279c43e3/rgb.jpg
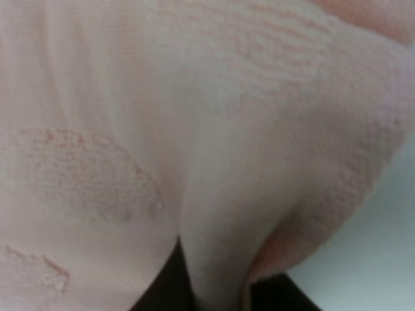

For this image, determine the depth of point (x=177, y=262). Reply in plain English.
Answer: The camera sees point (x=177, y=262) at a depth of 0.098 m.
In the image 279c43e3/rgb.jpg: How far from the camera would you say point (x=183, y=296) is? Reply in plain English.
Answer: The distance from the camera to point (x=183, y=296) is 0.085 m.
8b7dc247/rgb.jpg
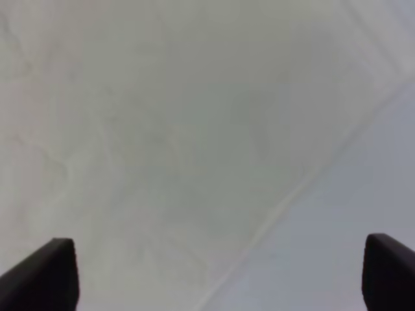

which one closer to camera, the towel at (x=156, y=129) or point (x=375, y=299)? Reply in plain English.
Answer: Comparing the towel at (x=156, y=129) with point (x=375, y=299), the nearer to the camera is point (x=375, y=299).
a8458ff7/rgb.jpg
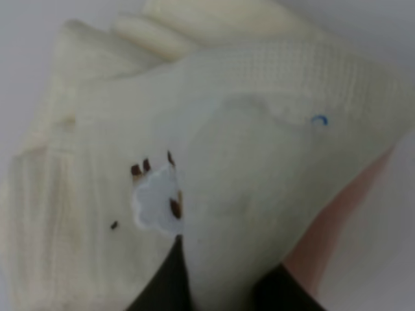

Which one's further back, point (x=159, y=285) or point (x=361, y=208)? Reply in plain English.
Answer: Between point (x=159, y=285) and point (x=361, y=208), the one lying at greater depth is point (x=361, y=208).
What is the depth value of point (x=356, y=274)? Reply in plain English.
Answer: In camera coordinates, point (x=356, y=274) has a depth of 0.197 m.
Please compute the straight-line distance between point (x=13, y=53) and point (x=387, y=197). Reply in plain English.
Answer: The straight-line distance between point (x=13, y=53) and point (x=387, y=197) is 0.209 m.
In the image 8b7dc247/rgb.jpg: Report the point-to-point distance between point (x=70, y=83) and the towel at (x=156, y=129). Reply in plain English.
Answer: In the real scene, point (x=70, y=83) and the towel at (x=156, y=129) are separated by 0.049 m, point to point.
